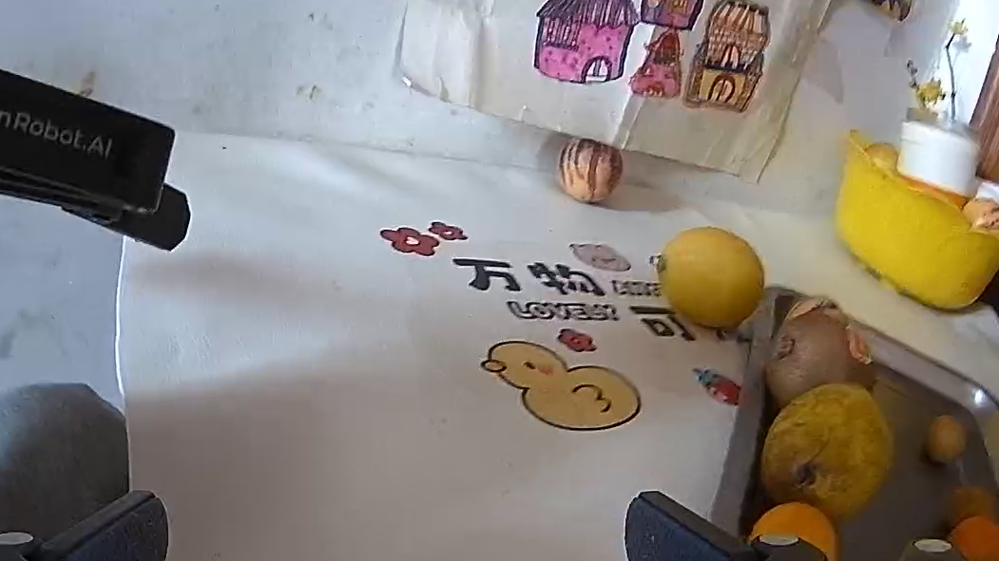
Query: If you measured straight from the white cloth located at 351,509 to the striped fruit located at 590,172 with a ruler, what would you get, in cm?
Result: 33.8 cm.
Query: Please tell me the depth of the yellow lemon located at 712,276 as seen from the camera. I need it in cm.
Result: 35.2 cm.
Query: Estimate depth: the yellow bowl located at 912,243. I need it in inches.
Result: 18.9 in.
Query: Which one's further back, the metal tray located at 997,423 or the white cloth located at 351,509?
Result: The metal tray.
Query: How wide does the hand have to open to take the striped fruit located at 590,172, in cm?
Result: 4.5 cm.
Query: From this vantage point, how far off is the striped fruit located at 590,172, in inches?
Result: 18.7 in.
